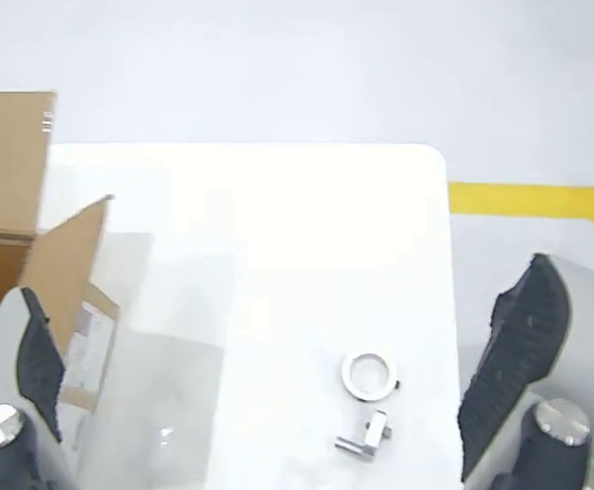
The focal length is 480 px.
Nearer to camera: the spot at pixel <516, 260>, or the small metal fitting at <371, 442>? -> That's the small metal fitting at <371, 442>.
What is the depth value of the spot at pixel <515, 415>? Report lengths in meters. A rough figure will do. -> About 0.08 meters from the camera.
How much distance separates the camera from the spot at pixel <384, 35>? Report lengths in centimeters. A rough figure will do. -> Around 152 centimeters.
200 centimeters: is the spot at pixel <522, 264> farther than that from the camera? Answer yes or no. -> No.
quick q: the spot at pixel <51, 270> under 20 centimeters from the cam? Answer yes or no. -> No.
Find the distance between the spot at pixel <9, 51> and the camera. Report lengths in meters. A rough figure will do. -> 1.64 meters or so.
